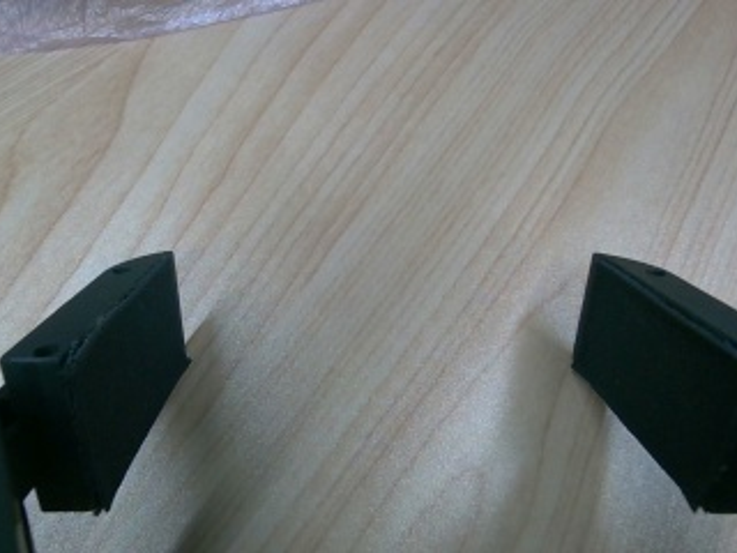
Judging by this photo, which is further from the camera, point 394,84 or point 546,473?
point 394,84

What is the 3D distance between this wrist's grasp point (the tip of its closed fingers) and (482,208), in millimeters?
30

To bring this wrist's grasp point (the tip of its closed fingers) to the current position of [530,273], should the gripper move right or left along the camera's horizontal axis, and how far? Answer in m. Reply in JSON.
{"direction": "right", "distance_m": 0.032}

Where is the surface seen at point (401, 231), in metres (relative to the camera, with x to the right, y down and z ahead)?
(0.007, -0.010, 0.115)

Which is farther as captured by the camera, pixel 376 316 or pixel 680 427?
pixel 376 316

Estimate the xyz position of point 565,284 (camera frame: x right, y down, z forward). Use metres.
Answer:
(0.043, 0.002, 0.111)

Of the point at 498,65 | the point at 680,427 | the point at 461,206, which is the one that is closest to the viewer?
the point at 680,427

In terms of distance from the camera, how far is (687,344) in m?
0.069

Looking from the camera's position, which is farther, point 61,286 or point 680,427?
point 61,286

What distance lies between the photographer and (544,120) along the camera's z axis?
5.20 inches

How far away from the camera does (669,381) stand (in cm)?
7.3

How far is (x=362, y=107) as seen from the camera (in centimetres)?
13.1

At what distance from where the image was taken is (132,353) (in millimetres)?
72

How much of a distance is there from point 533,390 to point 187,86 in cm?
11.4

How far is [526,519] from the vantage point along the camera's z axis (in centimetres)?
9.0

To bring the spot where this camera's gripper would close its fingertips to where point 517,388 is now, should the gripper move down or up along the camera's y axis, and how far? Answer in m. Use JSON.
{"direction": "down", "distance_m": 0.020}

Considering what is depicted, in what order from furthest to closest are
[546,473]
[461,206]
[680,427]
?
[461,206], [546,473], [680,427]

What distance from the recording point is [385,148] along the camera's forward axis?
0.125m

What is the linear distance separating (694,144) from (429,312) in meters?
0.085

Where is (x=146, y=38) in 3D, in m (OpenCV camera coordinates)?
(-0.063, -0.068, 0.138)

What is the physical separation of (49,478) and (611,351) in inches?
3.32

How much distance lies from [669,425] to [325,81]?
110 mm

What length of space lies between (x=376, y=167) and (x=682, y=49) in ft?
0.323

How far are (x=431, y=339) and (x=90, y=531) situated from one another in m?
0.072

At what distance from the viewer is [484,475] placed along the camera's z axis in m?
0.093

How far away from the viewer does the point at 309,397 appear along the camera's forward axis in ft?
0.318

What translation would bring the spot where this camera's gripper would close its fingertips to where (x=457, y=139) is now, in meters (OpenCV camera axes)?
(0.019, -0.037, 0.016)
